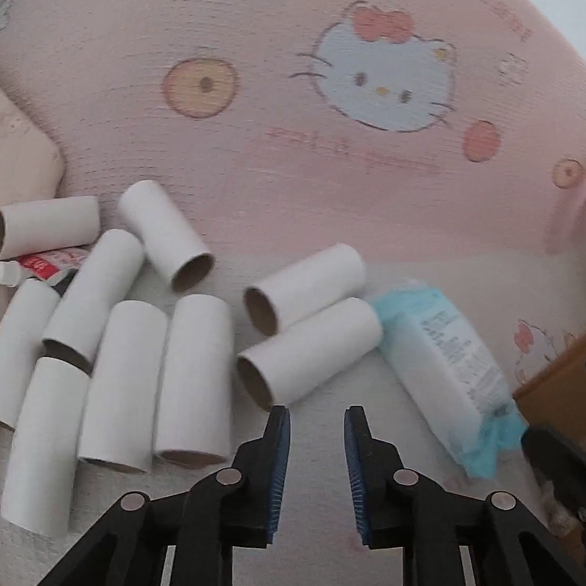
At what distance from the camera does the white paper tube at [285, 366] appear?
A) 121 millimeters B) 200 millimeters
B
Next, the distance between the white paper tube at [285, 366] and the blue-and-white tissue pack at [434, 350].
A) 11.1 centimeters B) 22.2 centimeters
A
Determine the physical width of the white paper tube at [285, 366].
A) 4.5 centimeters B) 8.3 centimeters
A
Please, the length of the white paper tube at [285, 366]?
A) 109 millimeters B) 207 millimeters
A
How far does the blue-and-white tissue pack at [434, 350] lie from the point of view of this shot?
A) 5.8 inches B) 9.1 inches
B
